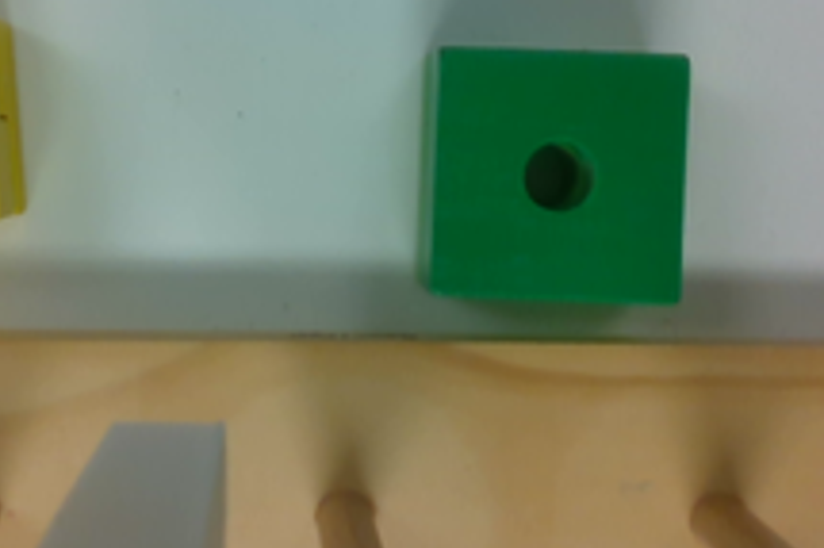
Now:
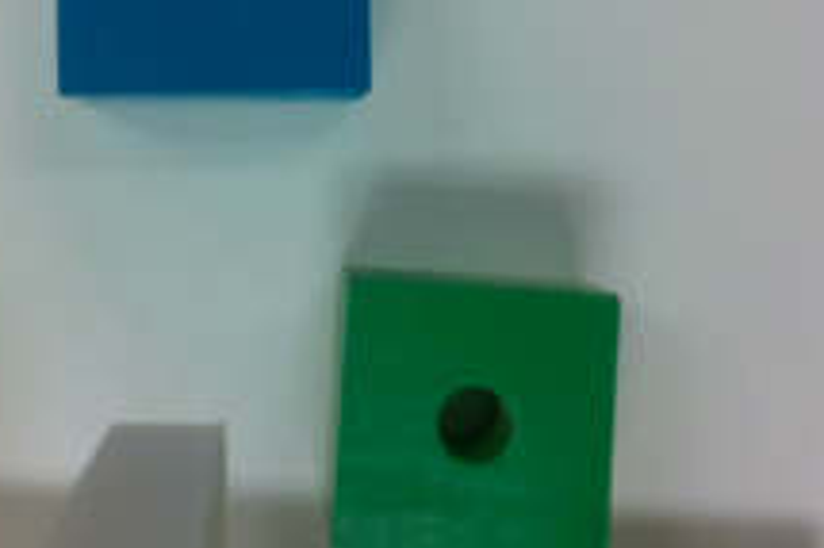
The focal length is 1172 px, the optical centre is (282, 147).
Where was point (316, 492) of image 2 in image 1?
[407, 260]
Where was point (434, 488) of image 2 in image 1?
[523, 234]
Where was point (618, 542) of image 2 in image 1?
[686, 297]
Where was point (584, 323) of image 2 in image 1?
[657, 82]
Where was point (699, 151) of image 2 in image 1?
out of view
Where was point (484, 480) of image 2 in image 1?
[569, 226]
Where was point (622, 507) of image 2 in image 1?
[690, 264]
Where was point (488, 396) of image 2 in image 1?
[567, 159]
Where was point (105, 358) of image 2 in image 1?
[211, 145]
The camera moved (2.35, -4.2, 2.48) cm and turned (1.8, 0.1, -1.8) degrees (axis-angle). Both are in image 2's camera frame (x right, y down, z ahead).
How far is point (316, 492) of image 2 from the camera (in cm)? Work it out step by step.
Same point in image 1: (407, 260)
Lens distortion: small
With the camera's turn undone = (407, 260) rotated by (-1.8, -0.1, 1.8) degrees = (401, 301)
Parallax in y = 301 − 492 = -191 px
Pixels from centre = 301 − 147 = 154 px
Depth = (focal length × move down − pixels from centre × move ahead) / parallax = (1172 × (-4.2) − 154 × 2.48) / (-191) = (-4922.4 − 381.92) / (-191) = -5304.32 / (-191) = 27.8 cm
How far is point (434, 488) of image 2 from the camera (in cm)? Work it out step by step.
Same point in image 1: (523, 234)
Lens distortion: small
With the camera's turn undone = (523, 234) rotated by (-1.8, -0.1, 1.8) degrees = (518, 279)
Parallax in y = 279 − 488 = -209 px
Pixels from centre = 279 − 147 = 132 px
Depth = (focal length × move down − pixels from centre × move ahead) / parallax = (1172 × (-4.2) − 132 × 2.48) / (-209) = (-4922.4 − 327.36) / (-209) = -5249.76 / (-209) = 25.1 cm
